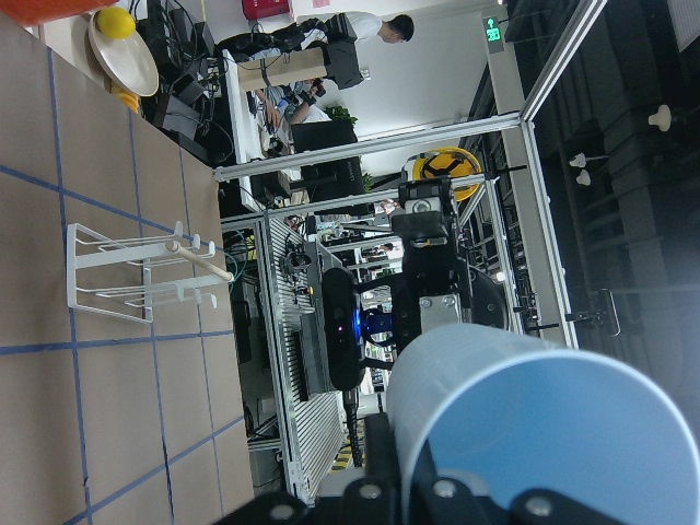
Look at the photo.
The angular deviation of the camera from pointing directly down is 84 degrees.
